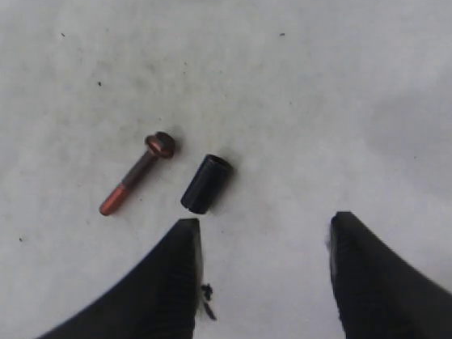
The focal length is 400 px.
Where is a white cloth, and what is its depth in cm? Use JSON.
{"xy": [364, 52], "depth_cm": 20.4}
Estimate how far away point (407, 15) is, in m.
0.197
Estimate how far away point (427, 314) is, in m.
0.068
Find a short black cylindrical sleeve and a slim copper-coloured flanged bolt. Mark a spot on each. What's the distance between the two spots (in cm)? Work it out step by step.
Short black cylindrical sleeve: pixel (205, 183), depth ≈ 21.8 cm
Slim copper-coloured flanged bolt: pixel (138, 175), depth ≈ 24.6 cm
Gap in the image plane ≈ 4.5 cm
Depth gap = 24.6 - 21.8 = 2.8 cm
Straight-line distance = √(gap in the image plane² + depth gap²) = √(4.5² + 2.8²) = 5.3 cm
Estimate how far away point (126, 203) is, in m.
0.251
